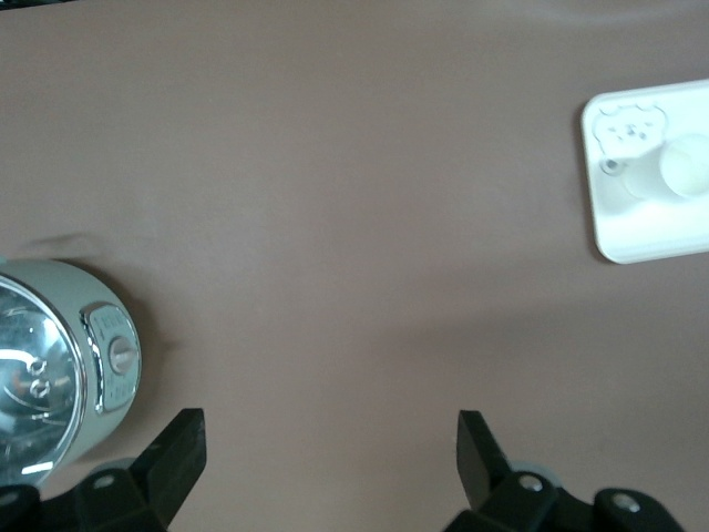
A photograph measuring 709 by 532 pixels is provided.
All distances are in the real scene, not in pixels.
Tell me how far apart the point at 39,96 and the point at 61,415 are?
39.4 centimetres

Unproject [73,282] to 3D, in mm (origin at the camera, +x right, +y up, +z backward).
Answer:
(-318, -12, -475)

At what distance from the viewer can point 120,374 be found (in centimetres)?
47.1

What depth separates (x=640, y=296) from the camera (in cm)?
57.8

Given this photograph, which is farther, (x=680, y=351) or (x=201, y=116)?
(x=680, y=351)

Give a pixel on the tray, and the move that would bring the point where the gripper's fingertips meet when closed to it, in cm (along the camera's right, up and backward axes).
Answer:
(632, 238), offset (37.9, 10.5, -40.8)

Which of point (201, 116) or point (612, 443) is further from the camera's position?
point (612, 443)

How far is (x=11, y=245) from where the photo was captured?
1.783 feet

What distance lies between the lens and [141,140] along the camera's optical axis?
546 mm

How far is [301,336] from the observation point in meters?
0.562

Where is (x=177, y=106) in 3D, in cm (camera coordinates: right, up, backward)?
(-23.1, 21.0, -54.6)

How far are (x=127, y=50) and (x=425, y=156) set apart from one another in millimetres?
404

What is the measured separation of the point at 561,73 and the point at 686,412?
1.614 feet

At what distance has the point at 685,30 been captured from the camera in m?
0.569

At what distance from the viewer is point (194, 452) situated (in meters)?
0.144

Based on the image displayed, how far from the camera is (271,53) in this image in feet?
1.801

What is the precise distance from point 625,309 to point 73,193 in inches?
29.25
